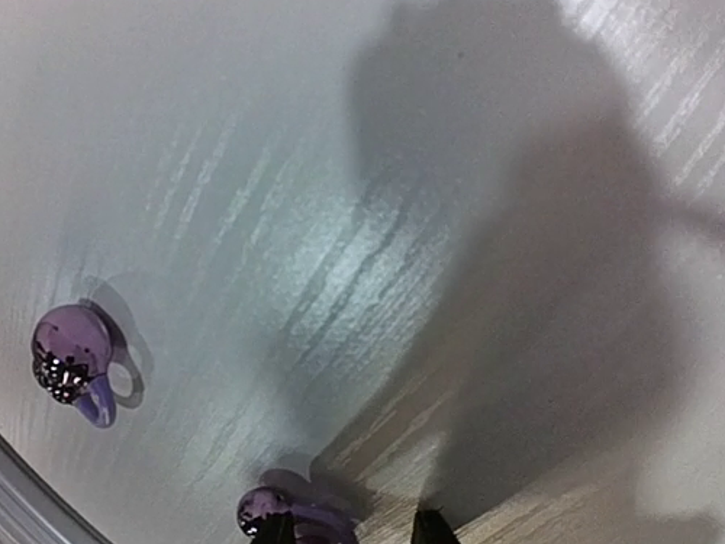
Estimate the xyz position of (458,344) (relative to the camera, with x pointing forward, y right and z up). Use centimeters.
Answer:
(7.4, 1.5, -1.1)

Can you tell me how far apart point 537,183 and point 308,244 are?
0.04 meters

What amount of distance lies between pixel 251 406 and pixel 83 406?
0.137 feet

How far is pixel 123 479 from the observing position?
0.12 metres

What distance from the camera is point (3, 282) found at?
0.11 metres

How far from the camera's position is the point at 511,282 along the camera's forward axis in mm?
68

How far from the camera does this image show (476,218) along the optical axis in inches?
2.62

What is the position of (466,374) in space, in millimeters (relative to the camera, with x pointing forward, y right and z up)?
(76, 16, -16)

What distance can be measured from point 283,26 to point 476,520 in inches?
3.66

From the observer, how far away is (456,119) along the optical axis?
0.205 feet

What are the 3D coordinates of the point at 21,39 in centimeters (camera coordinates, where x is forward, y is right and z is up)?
(8.0, -7.2, 5.0)

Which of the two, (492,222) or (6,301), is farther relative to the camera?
(6,301)

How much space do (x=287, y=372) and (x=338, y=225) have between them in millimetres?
30

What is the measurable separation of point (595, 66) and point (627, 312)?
3.4 centimetres

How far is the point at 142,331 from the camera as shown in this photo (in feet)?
0.32

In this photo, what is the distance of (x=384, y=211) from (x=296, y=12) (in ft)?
0.10

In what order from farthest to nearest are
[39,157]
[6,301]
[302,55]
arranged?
1. [6,301]
2. [39,157]
3. [302,55]

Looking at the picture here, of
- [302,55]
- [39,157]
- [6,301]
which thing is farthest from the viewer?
[6,301]

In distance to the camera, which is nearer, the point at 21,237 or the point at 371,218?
the point at 371,218

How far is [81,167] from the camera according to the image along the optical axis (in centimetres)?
8.6

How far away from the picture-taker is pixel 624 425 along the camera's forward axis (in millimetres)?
70

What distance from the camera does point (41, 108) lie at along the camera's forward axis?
8.4cm

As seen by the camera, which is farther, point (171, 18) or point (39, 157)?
point (39, 157)
